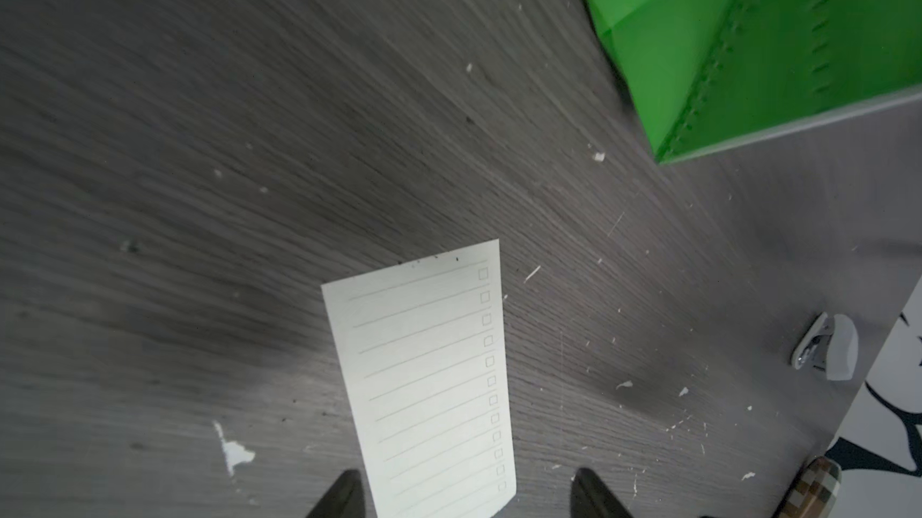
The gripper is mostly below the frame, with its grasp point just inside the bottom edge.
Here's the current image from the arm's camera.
need to line up on the lined receipt located at (417, 314), how much each way
=> Left: 16 mm / up: 19 mm.
